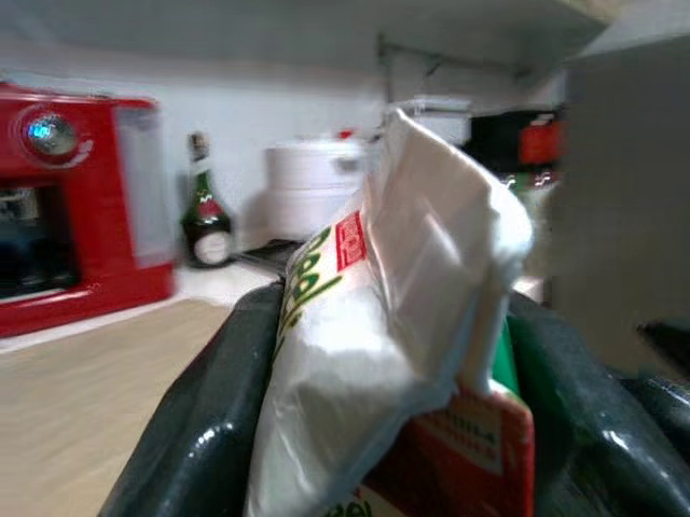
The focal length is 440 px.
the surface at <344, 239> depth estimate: 7.9 centimetres
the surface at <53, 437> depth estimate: 31.5 centimetres
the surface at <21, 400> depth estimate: 36.6 centimetres
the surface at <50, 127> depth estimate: 48.3 centimetres
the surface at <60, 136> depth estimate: 49.2 centimetres
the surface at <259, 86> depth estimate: 88.2 centimetres
